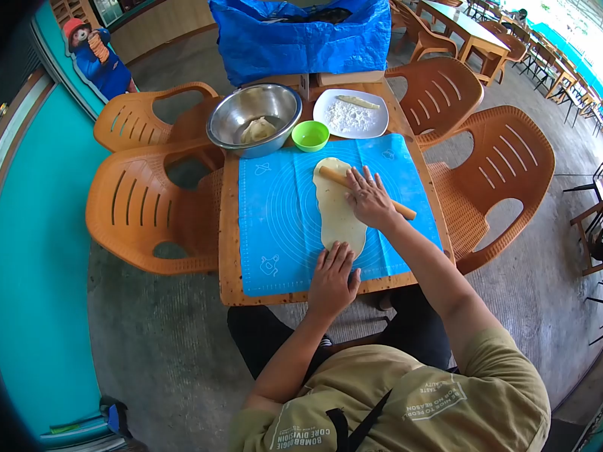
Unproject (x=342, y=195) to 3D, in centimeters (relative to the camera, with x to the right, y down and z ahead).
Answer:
(10.1, -7.7, 57.2)

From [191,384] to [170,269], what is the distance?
84.9 centimetres

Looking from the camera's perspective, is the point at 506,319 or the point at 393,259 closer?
the point at 393,259

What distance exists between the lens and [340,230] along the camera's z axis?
54.7 centimetres

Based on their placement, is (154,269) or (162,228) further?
(162,228)

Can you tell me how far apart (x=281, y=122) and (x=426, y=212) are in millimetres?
484

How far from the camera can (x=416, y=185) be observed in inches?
22.26

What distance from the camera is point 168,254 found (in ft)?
4.046

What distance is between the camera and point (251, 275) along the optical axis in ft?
1.747

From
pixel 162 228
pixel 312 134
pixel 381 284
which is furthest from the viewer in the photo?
pixel 162 228

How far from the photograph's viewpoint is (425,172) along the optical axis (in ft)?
1.909

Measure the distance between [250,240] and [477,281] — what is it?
120.8 cm

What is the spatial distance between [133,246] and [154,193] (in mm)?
271

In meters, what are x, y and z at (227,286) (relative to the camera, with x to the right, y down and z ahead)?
(-0.181, 0.145, 0.528)

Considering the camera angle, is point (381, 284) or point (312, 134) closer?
point (381, 284)

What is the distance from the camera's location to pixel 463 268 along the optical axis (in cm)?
70.1

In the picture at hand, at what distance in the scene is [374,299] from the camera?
39.41 inches

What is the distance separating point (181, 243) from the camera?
909mm

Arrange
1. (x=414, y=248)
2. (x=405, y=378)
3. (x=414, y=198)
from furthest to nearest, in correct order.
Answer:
(x=414, y=198) → (x=414, y=248) → (x=405, y=378)

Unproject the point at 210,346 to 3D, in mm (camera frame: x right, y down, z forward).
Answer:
(-497, 635, 1043)

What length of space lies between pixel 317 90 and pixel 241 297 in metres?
0.721

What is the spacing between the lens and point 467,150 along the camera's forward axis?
127.8 cm

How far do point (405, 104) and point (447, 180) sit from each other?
46.2 cm
